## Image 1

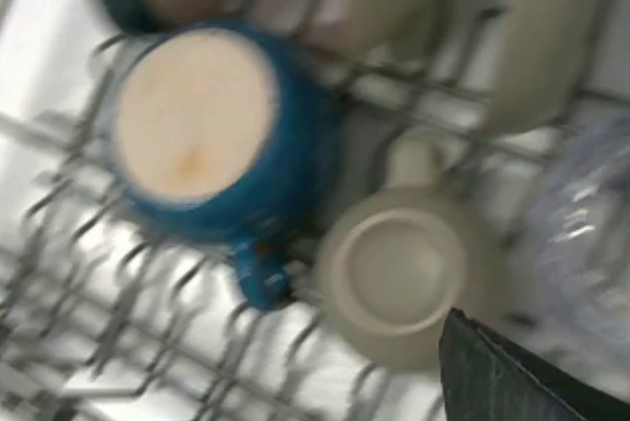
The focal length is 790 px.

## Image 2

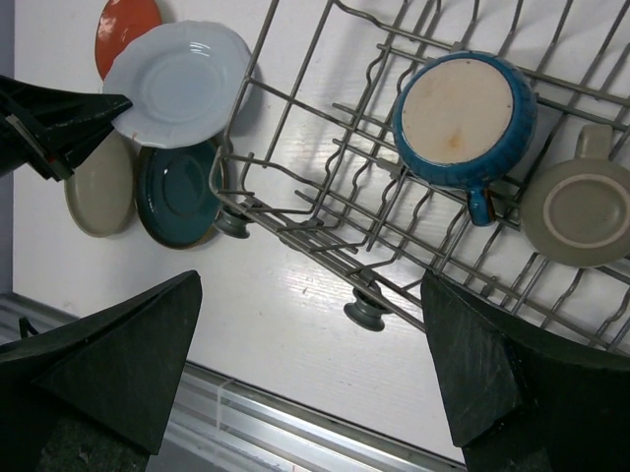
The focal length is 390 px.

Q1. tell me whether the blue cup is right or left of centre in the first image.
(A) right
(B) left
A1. (B) left

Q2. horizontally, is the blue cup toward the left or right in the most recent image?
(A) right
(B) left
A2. (A) right

